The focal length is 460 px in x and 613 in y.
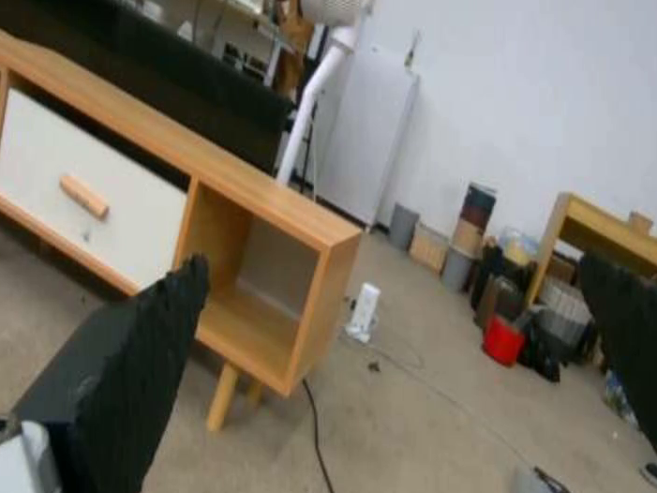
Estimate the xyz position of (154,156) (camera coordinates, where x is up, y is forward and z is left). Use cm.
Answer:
(14.6, 102.9, 37.8)

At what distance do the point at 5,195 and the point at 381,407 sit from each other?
104.7cm

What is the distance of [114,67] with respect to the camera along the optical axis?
136.2 cm

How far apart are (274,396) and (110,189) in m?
0.535

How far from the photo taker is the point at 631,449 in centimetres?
204.1

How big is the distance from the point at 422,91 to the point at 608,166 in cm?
156.3

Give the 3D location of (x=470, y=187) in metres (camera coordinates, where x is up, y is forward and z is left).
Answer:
(0.318, 3.289, -1.038)

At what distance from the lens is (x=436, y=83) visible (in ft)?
12.494

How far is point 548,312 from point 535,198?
4.487ft

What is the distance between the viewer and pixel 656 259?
8.514 feet

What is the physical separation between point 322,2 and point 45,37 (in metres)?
0.825

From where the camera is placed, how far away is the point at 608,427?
7.107ft

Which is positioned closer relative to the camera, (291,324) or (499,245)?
(291,324)

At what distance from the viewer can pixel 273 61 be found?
246.0 cm

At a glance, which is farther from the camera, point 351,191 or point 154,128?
point 351,191

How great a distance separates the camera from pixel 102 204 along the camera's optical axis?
0.995m

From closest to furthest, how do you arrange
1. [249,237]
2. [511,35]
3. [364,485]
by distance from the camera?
[364,485] < [249,237] < [511,35]

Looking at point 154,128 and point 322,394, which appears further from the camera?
point 322,394

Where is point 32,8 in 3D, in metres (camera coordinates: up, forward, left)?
(0.523, 1.426, 0.869)

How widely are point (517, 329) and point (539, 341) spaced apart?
235mm

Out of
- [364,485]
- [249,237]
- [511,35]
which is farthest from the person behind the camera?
[511,35]

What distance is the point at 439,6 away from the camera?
373.8 cm

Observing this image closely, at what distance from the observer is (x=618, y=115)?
3451 millimetres
